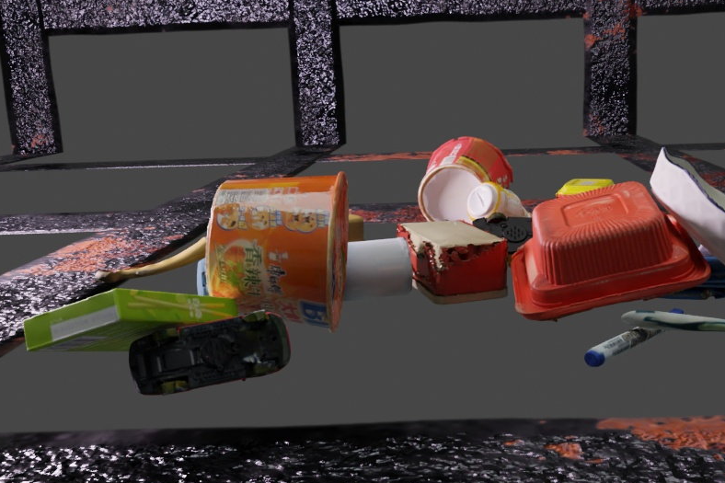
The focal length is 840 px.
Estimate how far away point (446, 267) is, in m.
0.904
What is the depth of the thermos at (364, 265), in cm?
88.4
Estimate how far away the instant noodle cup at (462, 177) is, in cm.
127.1
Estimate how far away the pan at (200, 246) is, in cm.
110.9
